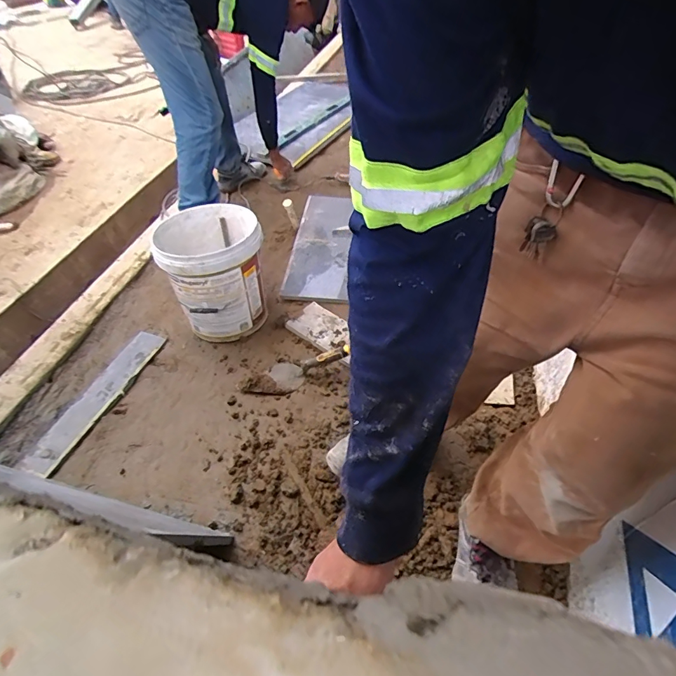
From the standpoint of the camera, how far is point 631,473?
0.486 metres

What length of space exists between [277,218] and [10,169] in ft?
4.204

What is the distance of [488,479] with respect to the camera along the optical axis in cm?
76.6

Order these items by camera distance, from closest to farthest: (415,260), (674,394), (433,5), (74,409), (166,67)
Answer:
(433,5)
(415,260)
(674,394)
(74,409)
(166,67)

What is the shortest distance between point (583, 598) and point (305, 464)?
0.597 metres

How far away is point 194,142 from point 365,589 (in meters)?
1.468

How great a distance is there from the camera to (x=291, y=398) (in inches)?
45.95

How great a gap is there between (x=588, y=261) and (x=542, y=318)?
0.091 m

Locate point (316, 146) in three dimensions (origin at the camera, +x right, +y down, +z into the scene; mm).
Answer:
(-105, -945, 2130)

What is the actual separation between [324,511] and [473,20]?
92.4 centimetres

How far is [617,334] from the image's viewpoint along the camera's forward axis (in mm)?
464

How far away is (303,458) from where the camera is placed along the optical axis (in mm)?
1044

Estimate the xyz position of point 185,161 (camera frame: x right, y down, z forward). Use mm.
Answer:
(-519, -598, 1465)

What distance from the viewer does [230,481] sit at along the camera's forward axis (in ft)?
3.301

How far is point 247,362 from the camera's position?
125.7 cm

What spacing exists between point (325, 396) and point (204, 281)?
17.61 inches

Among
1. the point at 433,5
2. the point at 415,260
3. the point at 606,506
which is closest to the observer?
the point at 433,5

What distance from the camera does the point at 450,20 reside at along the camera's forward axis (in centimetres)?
20.5

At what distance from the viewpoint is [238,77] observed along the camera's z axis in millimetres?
2425

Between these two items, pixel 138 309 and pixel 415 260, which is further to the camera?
pixel 138 309

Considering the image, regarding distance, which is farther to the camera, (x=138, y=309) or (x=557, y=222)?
(x=138, y=309)

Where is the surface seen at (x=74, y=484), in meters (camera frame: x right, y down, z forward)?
(-0.626, 0.347, 1.023)
